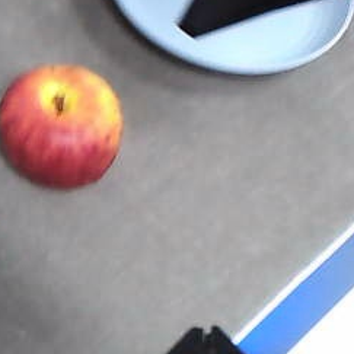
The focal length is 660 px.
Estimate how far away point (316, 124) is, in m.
0.487
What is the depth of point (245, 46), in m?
0.502
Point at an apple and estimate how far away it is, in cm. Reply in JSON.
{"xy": [60, 123], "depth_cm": 40.1}
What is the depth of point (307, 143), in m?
0.479
